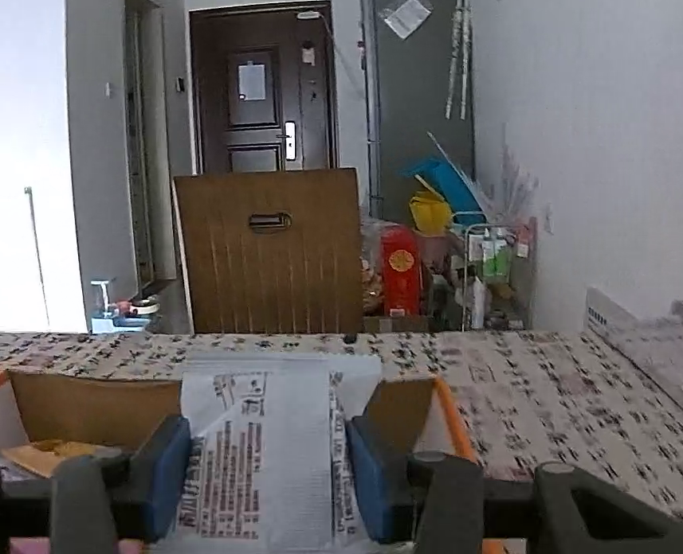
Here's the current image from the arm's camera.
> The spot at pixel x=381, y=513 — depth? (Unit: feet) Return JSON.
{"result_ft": 0.3}
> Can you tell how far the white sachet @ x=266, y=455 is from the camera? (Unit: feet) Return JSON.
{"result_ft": 0.4}
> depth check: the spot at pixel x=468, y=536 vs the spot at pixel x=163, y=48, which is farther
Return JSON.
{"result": "spot at pixel x=163, y=48"}
